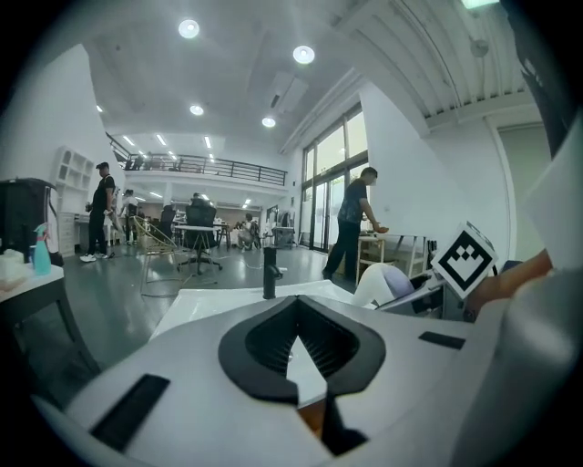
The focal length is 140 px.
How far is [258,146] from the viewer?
5868 millimetres

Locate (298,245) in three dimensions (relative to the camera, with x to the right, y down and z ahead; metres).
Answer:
(0.217, 0.635, 5.671)

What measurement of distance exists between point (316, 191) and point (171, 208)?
4.518 metres

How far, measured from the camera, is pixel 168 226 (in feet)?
8.636

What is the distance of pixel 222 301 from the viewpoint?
1.264 feet

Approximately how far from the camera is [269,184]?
593.5 centimetres

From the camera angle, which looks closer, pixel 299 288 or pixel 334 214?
pixel 299 288

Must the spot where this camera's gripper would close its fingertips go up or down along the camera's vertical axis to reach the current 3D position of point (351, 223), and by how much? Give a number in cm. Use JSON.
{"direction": "up", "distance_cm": 14.7}

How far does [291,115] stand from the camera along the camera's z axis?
4.461 m

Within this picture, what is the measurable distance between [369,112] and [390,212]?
8.109ft

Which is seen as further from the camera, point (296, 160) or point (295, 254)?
point (296, 160)

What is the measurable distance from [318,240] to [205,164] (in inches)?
224.52

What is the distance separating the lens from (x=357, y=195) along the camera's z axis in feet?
5.960

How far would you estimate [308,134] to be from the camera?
4885 millimetres

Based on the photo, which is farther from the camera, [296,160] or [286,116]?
[296,160]

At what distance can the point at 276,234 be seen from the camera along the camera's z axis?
5.221 meters

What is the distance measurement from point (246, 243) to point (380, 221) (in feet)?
11.941

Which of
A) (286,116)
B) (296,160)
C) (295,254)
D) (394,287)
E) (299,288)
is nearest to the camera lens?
(394,287)

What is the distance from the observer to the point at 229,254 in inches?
125.83

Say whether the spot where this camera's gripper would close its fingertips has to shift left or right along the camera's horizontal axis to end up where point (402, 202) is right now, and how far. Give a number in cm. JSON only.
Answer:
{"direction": "right", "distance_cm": 188.6}

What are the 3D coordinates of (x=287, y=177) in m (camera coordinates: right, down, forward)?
(-0.278, -2.594, 6.455)

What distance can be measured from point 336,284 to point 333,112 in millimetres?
5026

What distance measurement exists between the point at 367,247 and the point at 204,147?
23.609ft

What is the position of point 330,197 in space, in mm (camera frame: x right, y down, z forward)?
(1189, -1061, 4264)

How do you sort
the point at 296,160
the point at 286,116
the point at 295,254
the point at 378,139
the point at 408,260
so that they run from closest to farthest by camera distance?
the point at 408,260
the point at 378,139
the point at 295,254
the point at 286,116
the point at 296,160

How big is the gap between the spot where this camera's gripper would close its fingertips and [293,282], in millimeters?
1842

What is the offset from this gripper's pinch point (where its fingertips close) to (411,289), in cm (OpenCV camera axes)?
(19.2, 4.7, 7.0)
